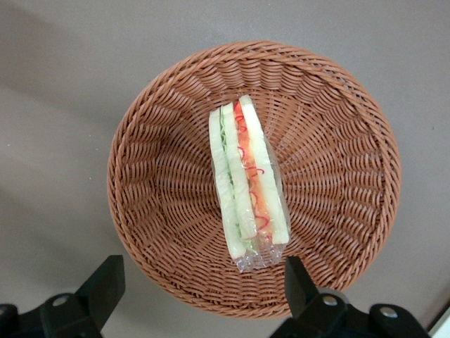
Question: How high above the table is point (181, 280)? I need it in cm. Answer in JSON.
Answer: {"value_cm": 4.4}

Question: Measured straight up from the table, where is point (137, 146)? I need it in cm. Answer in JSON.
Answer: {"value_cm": 4.0}

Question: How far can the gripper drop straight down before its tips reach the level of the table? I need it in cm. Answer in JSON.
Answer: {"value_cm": 17.1}

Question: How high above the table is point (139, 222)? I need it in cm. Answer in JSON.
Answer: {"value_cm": 3.8}

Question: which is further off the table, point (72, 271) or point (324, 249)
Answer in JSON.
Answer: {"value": "point (324, 249)"}

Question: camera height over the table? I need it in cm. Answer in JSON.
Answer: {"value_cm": 31.4}

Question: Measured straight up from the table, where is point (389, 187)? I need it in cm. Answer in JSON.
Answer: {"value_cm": 6.2}

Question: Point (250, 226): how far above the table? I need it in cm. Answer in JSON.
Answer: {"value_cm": 12.5}

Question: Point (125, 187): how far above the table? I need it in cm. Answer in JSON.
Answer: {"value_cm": 4.4}

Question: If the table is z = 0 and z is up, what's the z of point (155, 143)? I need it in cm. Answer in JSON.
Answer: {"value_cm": 1.8}

